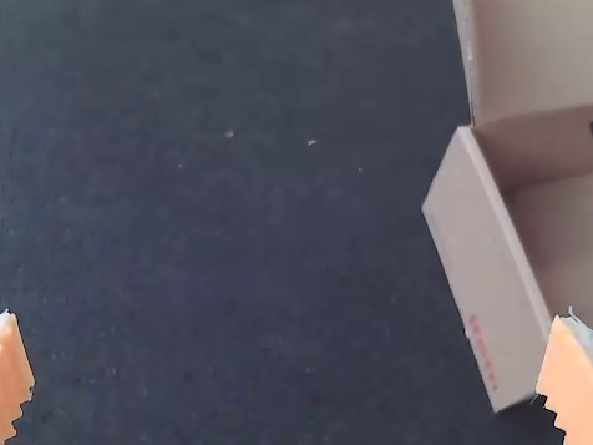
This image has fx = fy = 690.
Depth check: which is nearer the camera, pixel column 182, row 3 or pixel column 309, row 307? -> Should be pixel column 309, row 307.
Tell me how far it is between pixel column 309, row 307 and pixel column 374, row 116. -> Just about 131 millimetres.
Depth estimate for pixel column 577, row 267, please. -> 383 millimetres, roughly.
